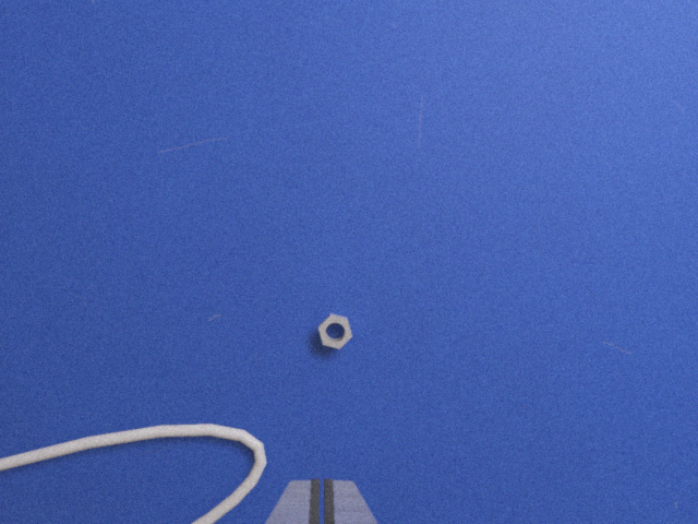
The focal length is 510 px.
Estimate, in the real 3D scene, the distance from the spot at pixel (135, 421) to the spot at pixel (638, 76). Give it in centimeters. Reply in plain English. ~33.0cm
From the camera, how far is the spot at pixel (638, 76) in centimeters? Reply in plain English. 27.9cm or so.
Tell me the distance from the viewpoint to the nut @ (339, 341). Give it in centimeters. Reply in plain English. Maybe 27.1cm.
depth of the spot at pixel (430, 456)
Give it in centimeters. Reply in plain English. Its depth is about 28.5cm.
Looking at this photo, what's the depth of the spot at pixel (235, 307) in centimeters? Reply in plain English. Looks like 27.6cm.
